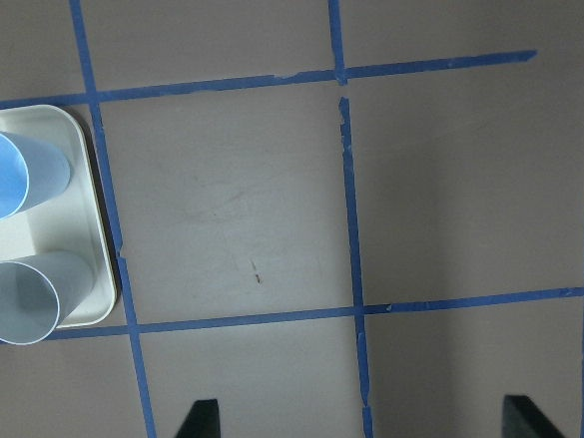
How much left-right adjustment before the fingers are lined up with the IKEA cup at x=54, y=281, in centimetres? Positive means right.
-24.7

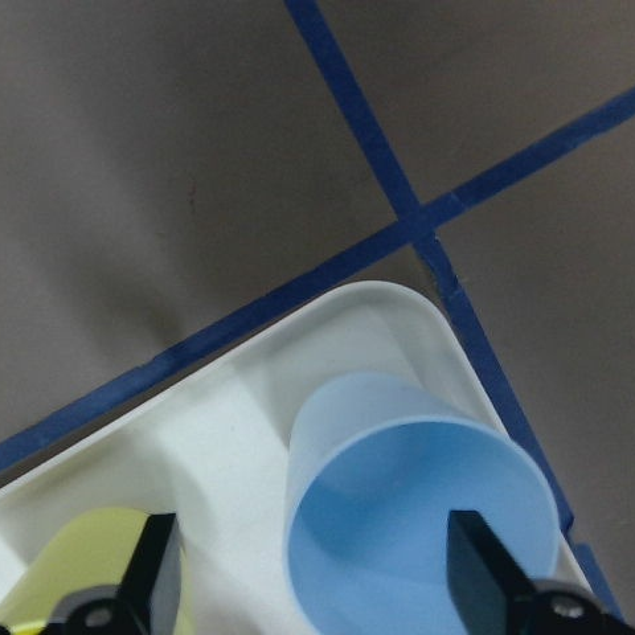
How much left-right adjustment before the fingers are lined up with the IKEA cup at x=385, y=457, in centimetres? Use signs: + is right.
+3.5

